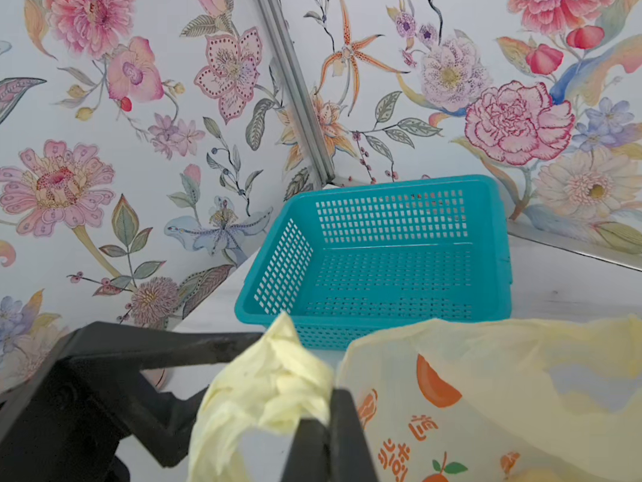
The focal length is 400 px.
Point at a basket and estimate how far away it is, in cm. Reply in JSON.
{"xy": [389, 255], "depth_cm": 69.0}
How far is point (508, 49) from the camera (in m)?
0.55
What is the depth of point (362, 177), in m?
0.91
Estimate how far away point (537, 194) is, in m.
0.64
